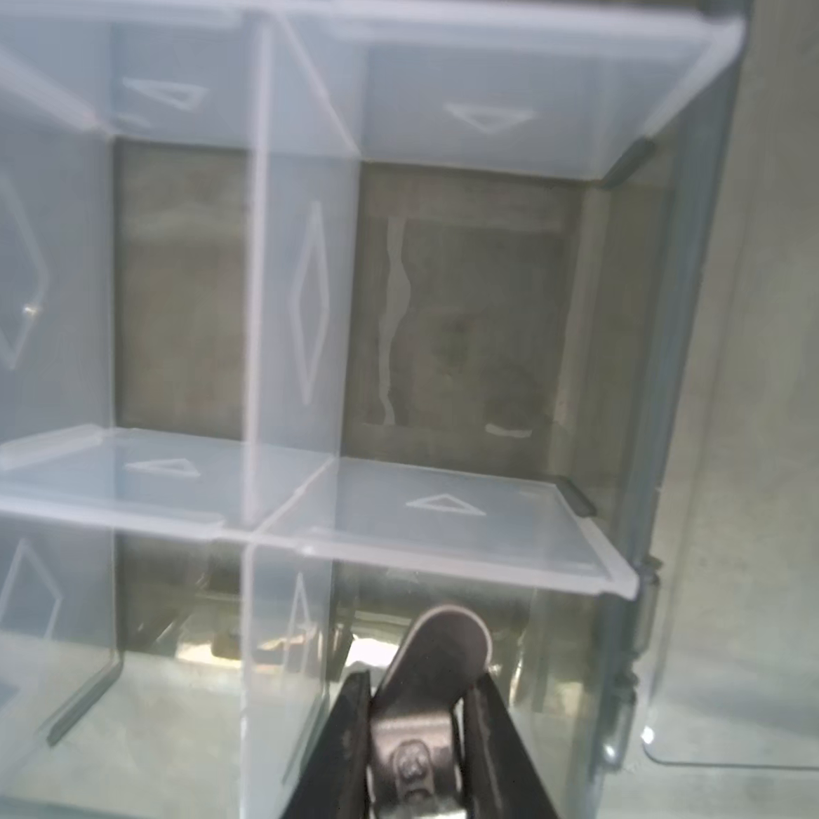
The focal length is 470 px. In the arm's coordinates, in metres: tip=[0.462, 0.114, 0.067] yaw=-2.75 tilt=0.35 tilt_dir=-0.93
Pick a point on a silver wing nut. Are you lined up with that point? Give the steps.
Silver wing nut: pixel (439, 648)
Where the gripper would land: (414, 699)
Gap right in the image ≈ 0.004 m
Gap up in the image ≈ 0.013 m
Image right, in the arm's axes = (cos(yaw), sin(yaw)) = (cos(-2.75), sin(-2.75)) = (-0.924, -0.382)
Image up, in the arm's axes = (-sin(yaw), cos(yaw)) = (0.382, -0.924)
Move = gap right × image right + gap up × image up = 0.004 × (-0.924, -0.382) + 0.013 × (0.382, -0.924) = (0.001, -0.014) m
Goal = tip + move = (0.462, 0.114) + (0.001, -0.014) = (0.463, 0.100) m
Distance to move = √(0.001² + (-0.014)²) = 0.014 m
Lined up (within 0.02 m)? 0.014 < 0.02, so yes
